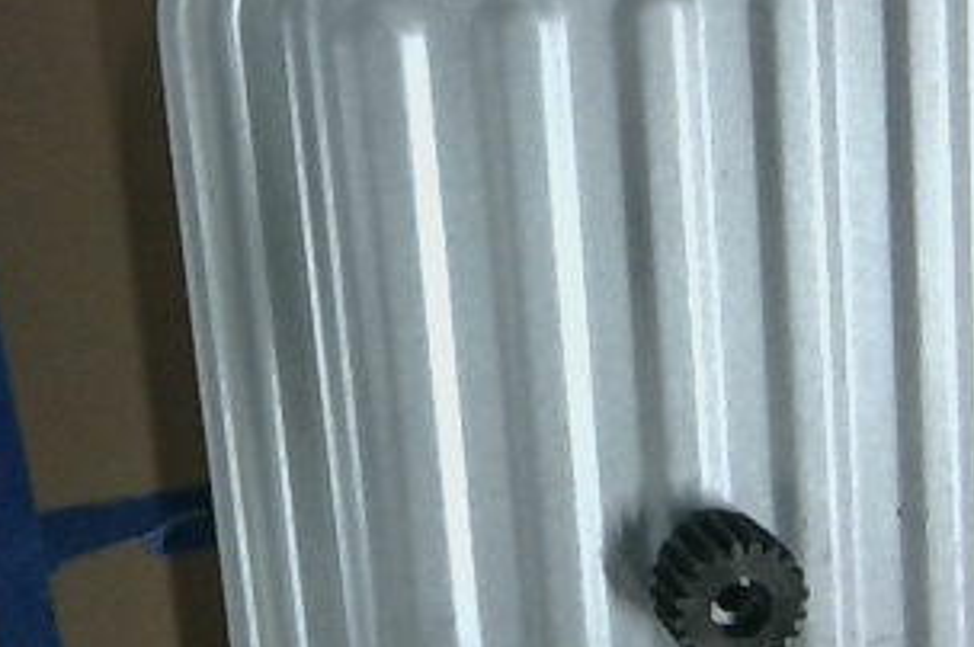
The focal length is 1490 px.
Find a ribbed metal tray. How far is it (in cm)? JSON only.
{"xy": [892, 161], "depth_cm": 22.5}
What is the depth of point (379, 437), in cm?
22.2
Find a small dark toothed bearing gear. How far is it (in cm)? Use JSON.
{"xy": [728, 594], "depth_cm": 22.5}
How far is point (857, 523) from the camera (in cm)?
23.4
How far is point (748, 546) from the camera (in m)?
0.22
